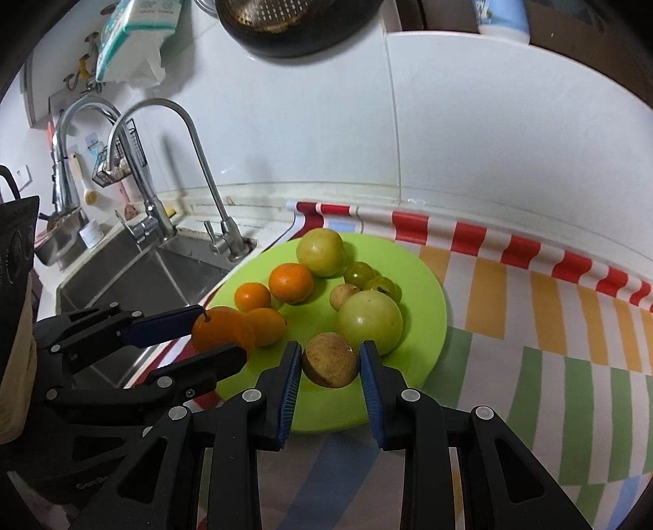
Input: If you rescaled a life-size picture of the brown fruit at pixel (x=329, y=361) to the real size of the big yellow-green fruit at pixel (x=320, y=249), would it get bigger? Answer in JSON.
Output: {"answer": "yes"}
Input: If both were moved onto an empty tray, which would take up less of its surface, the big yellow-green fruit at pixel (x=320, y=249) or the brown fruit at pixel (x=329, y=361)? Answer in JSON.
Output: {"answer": "the brown fruit"}
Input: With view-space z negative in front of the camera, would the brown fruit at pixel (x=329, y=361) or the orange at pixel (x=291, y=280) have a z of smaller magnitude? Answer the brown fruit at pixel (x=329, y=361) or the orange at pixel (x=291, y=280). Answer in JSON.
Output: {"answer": "the brown fruit"}
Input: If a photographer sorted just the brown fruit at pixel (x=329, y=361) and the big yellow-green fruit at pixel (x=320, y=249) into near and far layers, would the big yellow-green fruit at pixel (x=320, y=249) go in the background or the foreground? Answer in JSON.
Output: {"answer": "the background"}
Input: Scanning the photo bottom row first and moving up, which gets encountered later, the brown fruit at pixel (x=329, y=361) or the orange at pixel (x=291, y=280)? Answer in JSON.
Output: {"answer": "the orange"}
